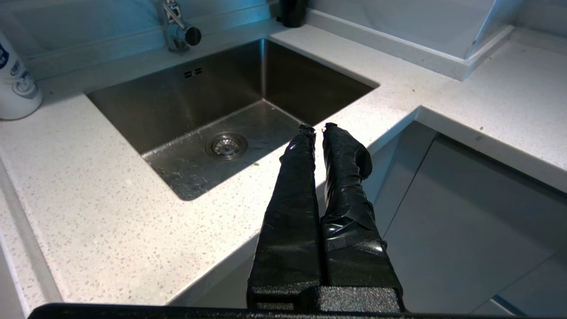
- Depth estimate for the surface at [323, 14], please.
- about 853 millimetres
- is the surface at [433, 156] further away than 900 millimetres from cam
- no
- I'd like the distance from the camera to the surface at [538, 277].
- about 599 millimetres
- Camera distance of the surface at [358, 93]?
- about 694 millimetres
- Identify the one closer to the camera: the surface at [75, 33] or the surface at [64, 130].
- the surface at [64, 130]
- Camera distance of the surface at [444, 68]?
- about 682 millimetres
